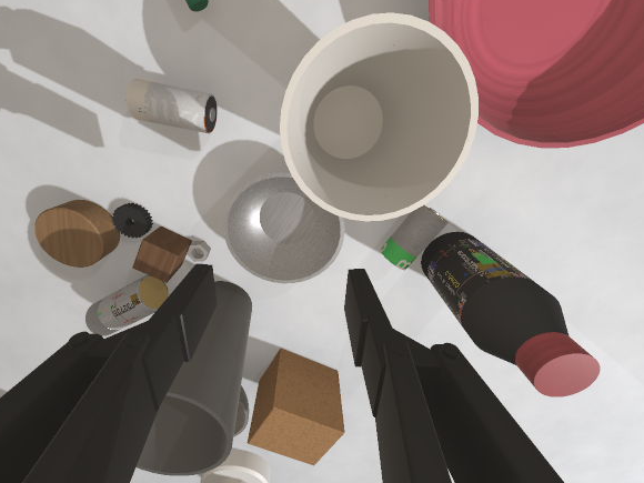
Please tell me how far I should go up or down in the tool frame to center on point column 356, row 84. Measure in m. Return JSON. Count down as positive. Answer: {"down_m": -0.093}
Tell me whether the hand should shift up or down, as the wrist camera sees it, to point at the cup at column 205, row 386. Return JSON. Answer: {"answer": "down"}
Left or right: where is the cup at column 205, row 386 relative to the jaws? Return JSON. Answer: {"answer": "left"}
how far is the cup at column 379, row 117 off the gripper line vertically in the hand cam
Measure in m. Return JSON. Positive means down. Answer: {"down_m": -0.073}
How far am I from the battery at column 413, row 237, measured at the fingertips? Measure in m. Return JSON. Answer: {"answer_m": 0.123}
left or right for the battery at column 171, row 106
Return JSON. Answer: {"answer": "left"}
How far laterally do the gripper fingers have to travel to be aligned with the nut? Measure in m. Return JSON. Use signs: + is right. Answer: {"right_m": -0.086}
